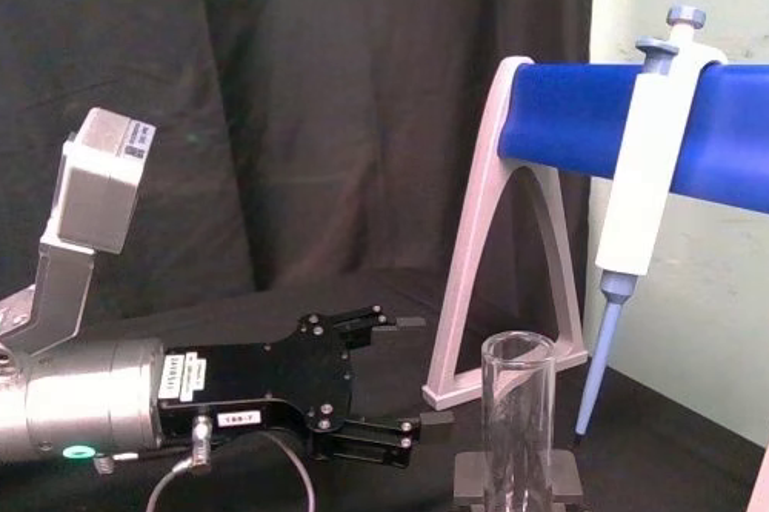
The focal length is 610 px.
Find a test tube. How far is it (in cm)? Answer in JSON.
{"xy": [515, 369], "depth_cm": 13.7}
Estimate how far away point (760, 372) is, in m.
0.77
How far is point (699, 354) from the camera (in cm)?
84.2
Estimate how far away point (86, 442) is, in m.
0.29
